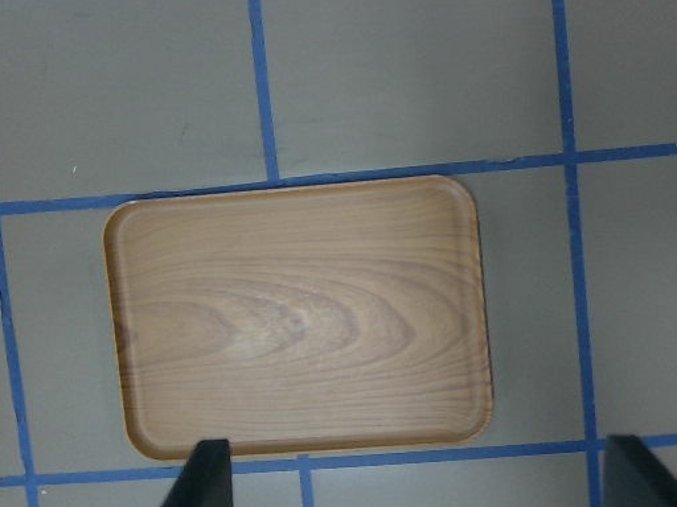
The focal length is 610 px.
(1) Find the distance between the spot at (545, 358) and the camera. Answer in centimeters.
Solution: 50.7 centimeters
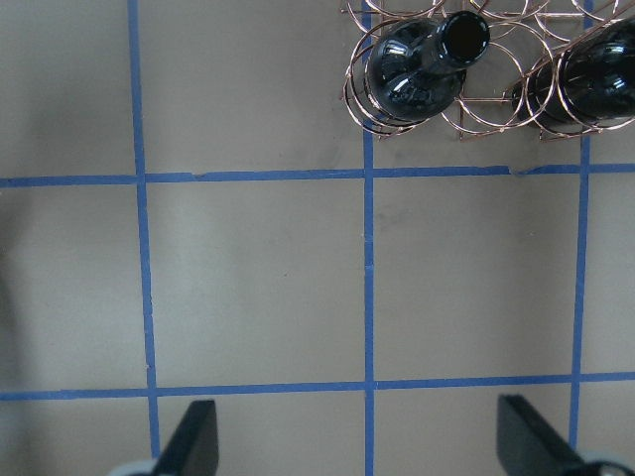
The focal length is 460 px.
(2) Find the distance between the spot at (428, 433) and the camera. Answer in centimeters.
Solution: 53.2 centimeters
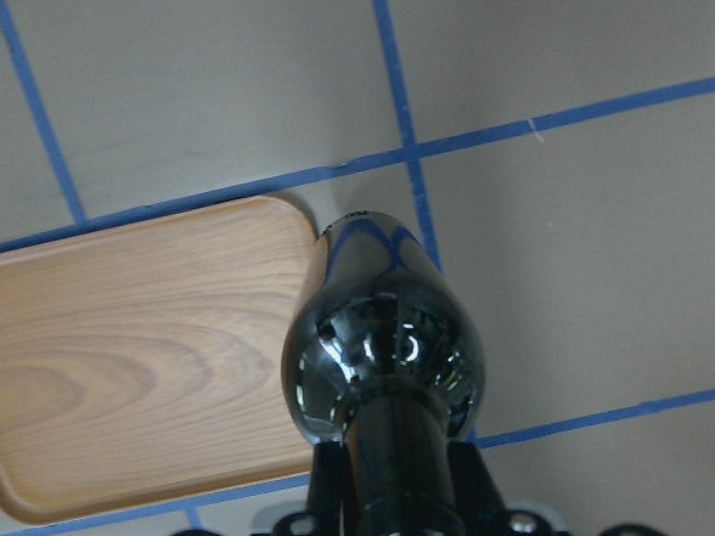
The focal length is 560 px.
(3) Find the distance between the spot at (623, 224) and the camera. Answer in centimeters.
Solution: 41.8 centimeters
